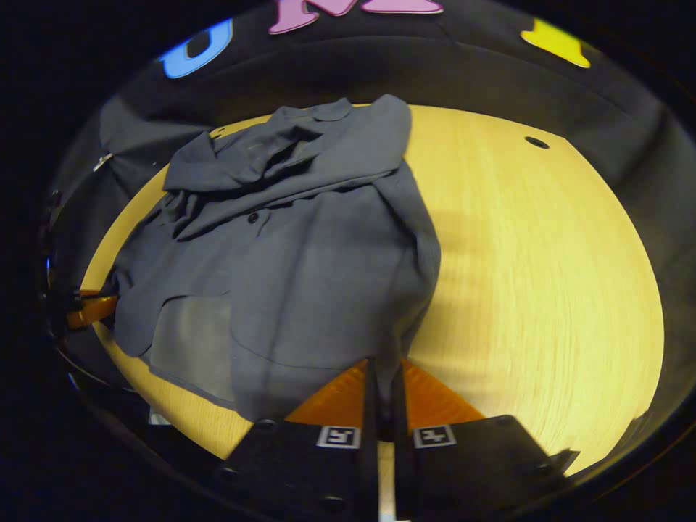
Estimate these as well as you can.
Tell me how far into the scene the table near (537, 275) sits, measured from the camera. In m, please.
0.142 metres
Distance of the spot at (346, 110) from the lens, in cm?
43.9 centimetres
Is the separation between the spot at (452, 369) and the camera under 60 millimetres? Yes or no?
no
